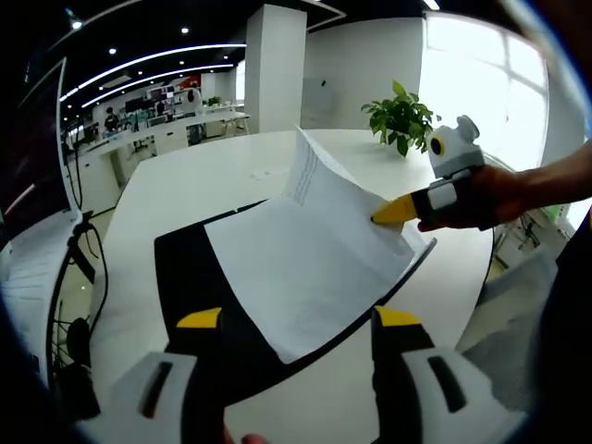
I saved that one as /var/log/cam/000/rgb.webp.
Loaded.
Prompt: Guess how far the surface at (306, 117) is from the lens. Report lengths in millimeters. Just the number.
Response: 3410

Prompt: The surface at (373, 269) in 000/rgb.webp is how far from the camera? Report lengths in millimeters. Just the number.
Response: 274

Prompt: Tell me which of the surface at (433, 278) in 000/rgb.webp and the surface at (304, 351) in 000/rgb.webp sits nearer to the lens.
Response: surface at (304, 351) in 000/rgb.webp

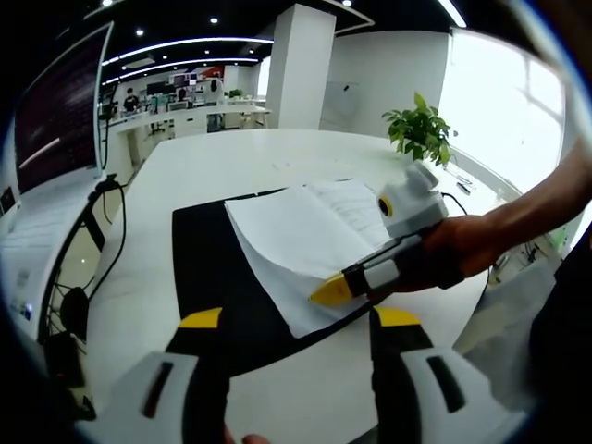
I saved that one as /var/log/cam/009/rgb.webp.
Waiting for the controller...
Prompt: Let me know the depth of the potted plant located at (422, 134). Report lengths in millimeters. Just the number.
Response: 718

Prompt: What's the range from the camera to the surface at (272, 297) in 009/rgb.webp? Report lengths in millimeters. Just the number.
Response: 227

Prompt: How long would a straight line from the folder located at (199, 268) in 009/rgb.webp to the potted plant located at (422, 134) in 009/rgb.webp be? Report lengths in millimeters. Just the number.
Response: 990

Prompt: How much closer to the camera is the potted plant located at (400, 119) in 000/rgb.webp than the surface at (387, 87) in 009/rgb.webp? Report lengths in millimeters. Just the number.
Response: 1439

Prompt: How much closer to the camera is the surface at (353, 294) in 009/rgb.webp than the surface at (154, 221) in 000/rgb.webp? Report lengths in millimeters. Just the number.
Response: 168

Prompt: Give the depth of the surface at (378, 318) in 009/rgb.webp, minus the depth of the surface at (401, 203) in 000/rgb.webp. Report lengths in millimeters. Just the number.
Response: -91

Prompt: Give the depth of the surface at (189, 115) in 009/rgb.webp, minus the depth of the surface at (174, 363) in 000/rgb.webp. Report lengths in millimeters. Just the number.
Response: 1702

